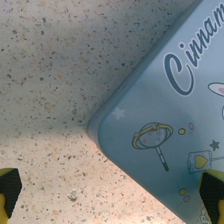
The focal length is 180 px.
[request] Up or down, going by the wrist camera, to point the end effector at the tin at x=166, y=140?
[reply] up
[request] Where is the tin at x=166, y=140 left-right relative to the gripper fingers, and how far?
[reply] 1.2 inches to the right
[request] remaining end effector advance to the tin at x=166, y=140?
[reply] 0.4 inches
